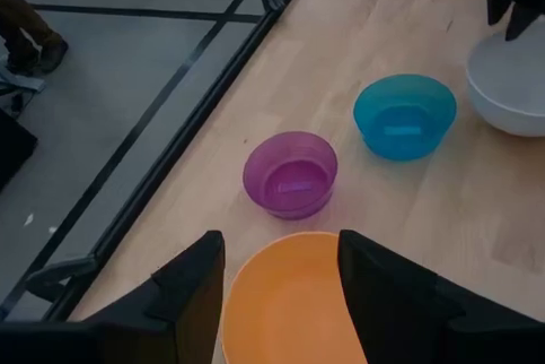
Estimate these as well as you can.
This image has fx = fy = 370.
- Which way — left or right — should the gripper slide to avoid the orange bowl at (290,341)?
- Left.
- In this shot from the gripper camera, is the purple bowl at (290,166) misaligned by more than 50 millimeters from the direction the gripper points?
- Yes.
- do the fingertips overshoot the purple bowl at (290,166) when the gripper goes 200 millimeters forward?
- No.
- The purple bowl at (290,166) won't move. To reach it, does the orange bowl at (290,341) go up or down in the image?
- Up.
